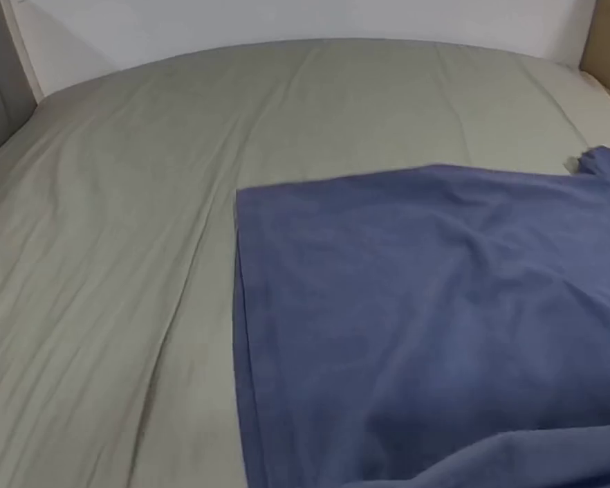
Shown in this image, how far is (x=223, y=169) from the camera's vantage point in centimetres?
45.3

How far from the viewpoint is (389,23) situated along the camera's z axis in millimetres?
909

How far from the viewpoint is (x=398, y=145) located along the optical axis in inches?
18.78

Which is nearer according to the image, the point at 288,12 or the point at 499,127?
the point at 499,127

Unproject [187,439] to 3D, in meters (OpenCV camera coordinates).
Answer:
(-0.077, 0.120, 0.221)

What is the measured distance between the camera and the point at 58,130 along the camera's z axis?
0.66 m

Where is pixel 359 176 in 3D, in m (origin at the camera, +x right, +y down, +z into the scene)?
(0.057, -0.072, 0.416)

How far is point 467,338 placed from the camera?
0.848ft

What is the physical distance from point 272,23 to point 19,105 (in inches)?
25.25

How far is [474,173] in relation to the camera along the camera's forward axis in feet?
1.34

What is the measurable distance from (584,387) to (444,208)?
20.8 cm

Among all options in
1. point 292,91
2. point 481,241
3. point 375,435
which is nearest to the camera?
point 375,435

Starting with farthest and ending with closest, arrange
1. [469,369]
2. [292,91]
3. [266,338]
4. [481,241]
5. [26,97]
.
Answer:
[26,97] > [292,91] > [481,241] > [266,338] > [469,369]

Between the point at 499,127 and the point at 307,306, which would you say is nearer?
the point at 307,306

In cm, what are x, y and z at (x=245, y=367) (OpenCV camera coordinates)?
(-4.2, 8.3, 25.8)

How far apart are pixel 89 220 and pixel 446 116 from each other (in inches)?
19.24

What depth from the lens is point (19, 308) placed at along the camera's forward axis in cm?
32.2

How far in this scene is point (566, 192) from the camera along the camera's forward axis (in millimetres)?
391

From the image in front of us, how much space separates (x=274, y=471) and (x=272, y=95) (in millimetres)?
566

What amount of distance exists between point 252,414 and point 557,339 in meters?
0.23

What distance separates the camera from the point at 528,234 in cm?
33.9

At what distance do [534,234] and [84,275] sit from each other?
1.414 feet

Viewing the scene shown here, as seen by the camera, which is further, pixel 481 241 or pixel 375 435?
pixel 481 241
